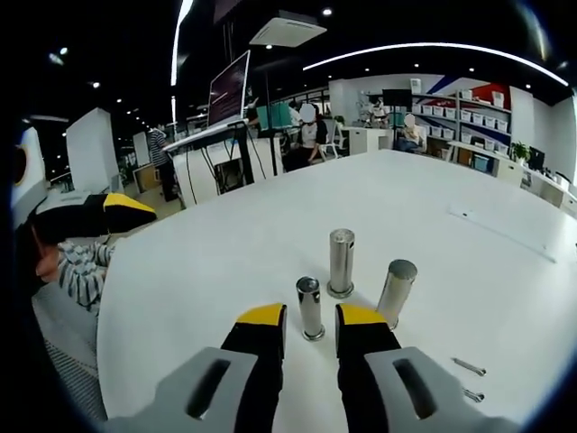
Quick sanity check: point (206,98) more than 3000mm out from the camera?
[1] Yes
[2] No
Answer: 1
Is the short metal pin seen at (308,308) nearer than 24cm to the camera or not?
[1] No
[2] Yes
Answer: 2
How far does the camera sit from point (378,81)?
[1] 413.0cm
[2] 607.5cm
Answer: 1
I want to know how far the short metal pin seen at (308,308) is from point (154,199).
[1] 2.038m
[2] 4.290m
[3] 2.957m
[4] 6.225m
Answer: 2
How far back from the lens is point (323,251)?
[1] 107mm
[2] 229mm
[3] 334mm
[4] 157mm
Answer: 2
